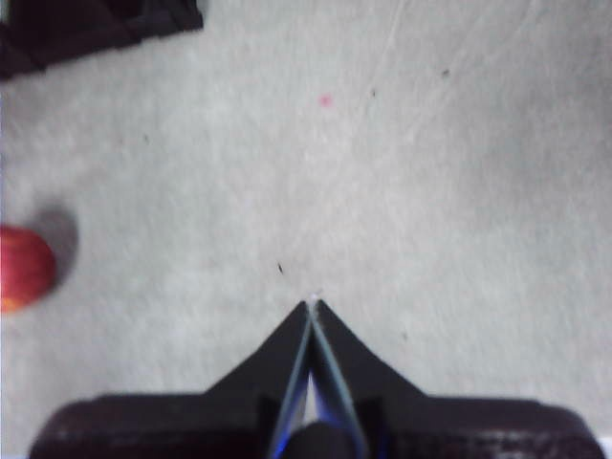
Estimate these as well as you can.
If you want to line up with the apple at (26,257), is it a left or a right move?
Left

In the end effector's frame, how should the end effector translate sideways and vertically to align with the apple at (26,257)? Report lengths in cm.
22.7 centimetres to the left and 7.3 centimetres down

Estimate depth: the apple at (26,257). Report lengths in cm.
34.3 centimetres

